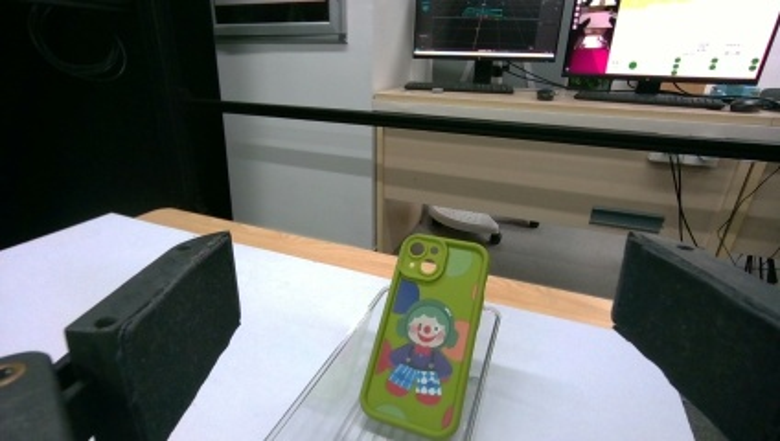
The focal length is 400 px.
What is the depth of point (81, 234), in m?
0.60
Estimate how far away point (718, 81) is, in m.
1.34
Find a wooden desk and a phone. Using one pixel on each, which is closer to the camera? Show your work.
Wooden desk: at (554, 175), depth: about 137.3 cm
Phone: at (424, 355), depth: about 30.9 cm
Compare the depths: 30.9 < 137.3
Closer: phone
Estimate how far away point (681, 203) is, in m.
1.25
